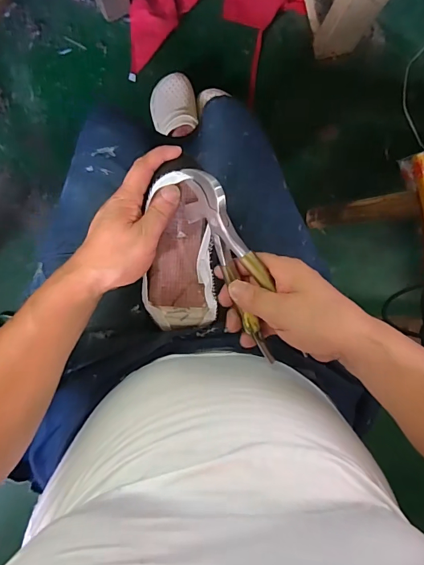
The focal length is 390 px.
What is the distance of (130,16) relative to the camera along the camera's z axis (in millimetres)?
920

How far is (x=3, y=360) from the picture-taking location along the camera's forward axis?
328mm

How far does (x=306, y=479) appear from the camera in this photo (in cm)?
29.0

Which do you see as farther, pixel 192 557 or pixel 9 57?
pixel 9 57

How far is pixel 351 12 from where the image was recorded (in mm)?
776

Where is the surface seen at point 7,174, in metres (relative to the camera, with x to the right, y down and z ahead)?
(-0.485, -0.258, 0.936)

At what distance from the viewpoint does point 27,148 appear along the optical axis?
3.097ft

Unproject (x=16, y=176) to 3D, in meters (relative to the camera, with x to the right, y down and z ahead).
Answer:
(-0.466, -0.254, 0.941)

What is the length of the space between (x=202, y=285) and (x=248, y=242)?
0.339 ft

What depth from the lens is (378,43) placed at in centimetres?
98.7

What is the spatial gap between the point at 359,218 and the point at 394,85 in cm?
41.0

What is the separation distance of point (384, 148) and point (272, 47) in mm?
378

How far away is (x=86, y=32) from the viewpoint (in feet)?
3.067

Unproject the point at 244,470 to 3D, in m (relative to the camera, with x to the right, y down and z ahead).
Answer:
(0.024, 0.138, 0.289)

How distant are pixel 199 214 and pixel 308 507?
247 millimetres

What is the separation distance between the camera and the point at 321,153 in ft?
3.269

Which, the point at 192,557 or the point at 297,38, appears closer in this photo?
the point at 192,557

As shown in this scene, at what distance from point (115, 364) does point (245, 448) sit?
0.641 feet

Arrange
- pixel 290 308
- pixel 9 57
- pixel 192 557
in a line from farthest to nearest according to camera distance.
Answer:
1. pixel 9 57
2. pixel 290 308
3. pixel 192 557

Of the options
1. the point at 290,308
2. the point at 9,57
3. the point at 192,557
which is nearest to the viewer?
the point at 192,557

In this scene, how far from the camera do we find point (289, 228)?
49.4 centimetres

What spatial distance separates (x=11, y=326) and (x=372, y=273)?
34.98 inches
